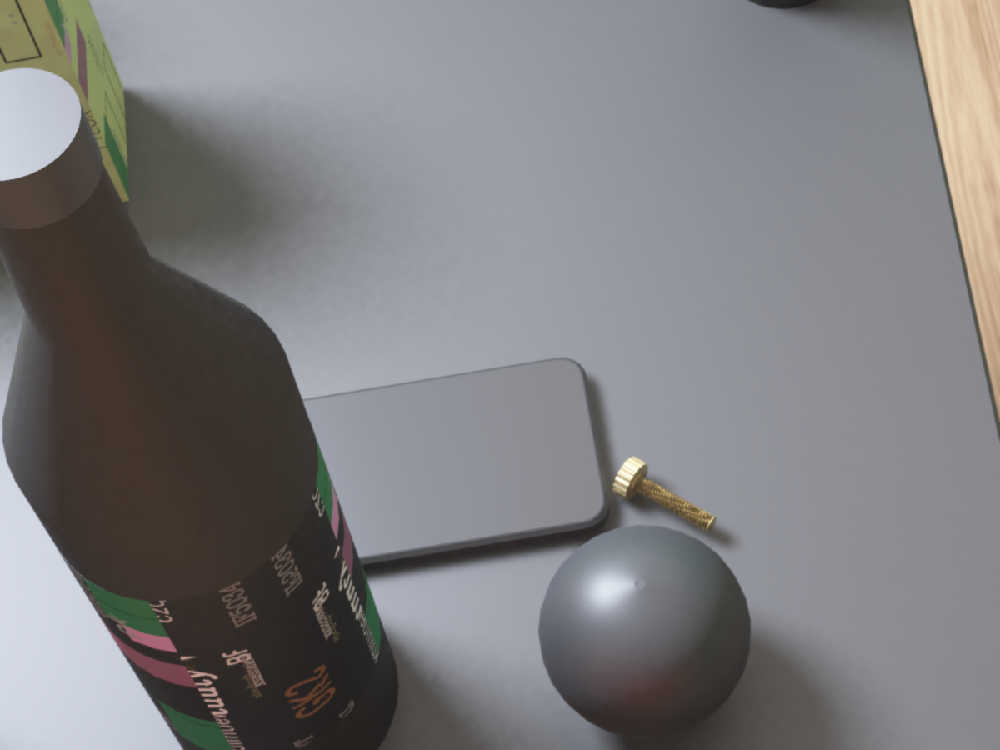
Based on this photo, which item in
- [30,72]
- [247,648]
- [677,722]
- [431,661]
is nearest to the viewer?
[30,72]

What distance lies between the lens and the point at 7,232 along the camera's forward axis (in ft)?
1.442

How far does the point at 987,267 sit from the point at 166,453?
1.241 metres

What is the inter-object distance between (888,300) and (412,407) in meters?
0.176

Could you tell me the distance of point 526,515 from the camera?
2.295ft

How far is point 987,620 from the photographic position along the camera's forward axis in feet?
2.200

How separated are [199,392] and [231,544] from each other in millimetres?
49

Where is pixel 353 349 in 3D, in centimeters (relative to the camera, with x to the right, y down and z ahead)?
(-5.4, -0.9, 75.3)

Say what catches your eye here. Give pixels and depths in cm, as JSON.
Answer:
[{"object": "ball", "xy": [644, 632], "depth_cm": 61.2}, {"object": "phone", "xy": [464, 462], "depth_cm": 71.3}]

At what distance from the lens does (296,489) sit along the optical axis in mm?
535

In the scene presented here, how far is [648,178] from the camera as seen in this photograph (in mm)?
780

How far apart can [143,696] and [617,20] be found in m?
0.331

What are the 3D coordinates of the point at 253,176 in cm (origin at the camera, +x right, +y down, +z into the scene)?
(-9.6, -7.8, 80.1)

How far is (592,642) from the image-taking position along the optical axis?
2.023 feet

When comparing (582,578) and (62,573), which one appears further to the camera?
(62,573)

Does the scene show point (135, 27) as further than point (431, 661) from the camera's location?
Yes

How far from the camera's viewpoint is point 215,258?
782 millimetres

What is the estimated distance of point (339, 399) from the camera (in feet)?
2.402
